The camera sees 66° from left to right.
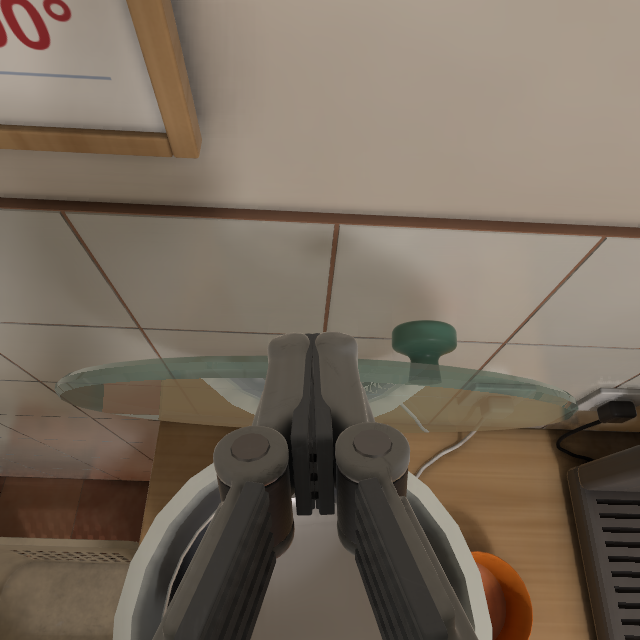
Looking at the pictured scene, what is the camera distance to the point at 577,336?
1.723 ft

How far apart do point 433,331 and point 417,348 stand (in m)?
0.011

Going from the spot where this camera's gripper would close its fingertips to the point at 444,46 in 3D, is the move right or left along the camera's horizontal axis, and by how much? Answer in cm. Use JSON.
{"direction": "right", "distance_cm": 6.4}

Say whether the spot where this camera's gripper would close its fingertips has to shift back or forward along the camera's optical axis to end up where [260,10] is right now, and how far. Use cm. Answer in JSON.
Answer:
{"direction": "forward", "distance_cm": 9.8}

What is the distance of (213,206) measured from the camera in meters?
0.364

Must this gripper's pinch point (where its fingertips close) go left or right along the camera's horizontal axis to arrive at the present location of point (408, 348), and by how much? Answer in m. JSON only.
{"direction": "right", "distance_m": 0.044}

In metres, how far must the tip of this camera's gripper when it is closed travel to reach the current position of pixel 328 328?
0.389

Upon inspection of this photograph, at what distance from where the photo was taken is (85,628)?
141.9 cm

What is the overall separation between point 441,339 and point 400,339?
0.063 ft

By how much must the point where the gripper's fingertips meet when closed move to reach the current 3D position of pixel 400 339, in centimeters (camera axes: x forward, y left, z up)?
(10.4, -4.0, 1.1)

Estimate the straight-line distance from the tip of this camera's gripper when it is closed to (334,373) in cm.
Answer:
1.6

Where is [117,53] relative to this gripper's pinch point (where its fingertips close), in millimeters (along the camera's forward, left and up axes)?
(97, 93, 146)

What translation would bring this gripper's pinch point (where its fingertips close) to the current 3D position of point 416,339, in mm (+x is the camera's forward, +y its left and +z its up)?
(98, -47, 11)

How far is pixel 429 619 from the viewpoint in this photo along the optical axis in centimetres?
6.9

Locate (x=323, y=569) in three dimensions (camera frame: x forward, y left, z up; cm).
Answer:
(62.5, -0.4, -31.5)

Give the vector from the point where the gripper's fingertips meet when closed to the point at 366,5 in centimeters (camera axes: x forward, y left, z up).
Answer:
(9.5, -2.3, 16.7)

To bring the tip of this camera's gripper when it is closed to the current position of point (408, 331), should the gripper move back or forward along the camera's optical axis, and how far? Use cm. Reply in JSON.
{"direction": "forward", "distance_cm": 10.1}

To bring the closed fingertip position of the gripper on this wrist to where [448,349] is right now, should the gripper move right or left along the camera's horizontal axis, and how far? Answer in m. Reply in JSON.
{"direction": "right", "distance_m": 0.064}

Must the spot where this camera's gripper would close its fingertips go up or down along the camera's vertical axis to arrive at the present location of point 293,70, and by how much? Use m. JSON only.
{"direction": "up", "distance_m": 0.152}
